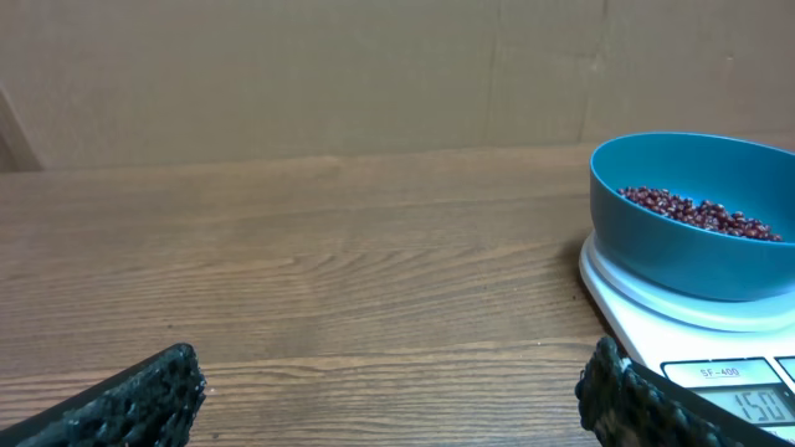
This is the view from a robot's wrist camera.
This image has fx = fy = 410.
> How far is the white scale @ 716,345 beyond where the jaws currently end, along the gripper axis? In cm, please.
13.1
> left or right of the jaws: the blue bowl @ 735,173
right
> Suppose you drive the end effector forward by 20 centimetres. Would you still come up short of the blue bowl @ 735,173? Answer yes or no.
yes
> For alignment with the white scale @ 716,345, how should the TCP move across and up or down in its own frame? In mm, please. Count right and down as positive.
(209, 115)
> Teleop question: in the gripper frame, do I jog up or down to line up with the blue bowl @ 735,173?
down
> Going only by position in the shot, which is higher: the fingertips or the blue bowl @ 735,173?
the blue bowl @ 735,173
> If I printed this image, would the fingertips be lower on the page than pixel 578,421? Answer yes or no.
no
